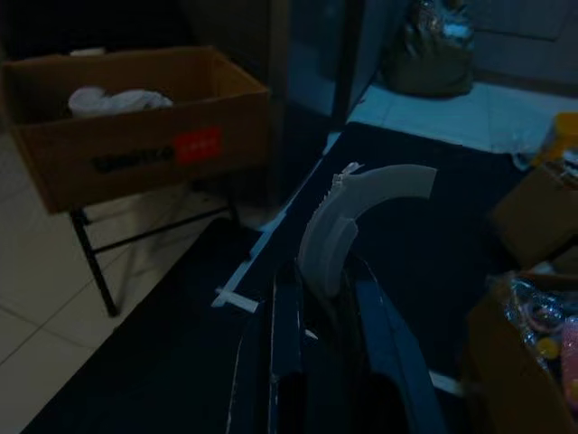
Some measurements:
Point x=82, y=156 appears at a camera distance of 64 centimeters.
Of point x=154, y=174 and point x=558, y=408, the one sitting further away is point x=154, y=174.
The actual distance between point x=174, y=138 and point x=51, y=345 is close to 63 centimeters.
